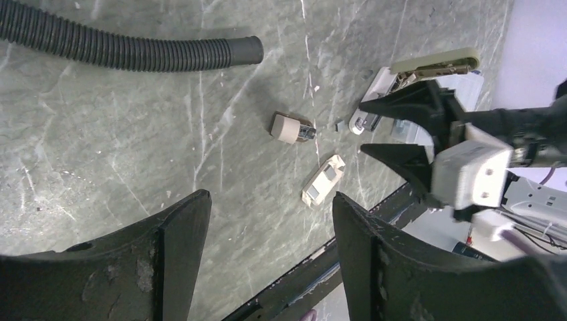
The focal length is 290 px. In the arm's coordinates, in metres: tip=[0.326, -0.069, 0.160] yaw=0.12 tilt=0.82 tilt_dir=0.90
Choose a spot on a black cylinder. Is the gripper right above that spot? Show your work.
Black cylinder: at (32, 28)
Spot straight below the gripper: (175, 134)
Error right in the image ~ -0.083 m
Error up in the image ~ 0.082 m
Image right, in the arm's axes = (cos(yaw), sin(yaw)) = (cos(0.12), sin(0.12)) = (0.993, 0.120)
Image up, in the arm's axes = (-sin(yaw), cos(yaw)) = (-0.120, 0.993)
Move = error right * image right + error up * image up = -0.083 * (0.993, 0.120) + 0.082 * (-0.120, 0.993) = (-0.092, 0.071) m
Goal = tip + move = (0.326, -0.069) + (-0.092, 0.071) = (0.234, 0.002) m
Distance to move = sqrt((-0.092)**2 + 0.071**2) = 0.116 m
Lined up (within 0.02 m)? 0.116 >= 0.02, so no
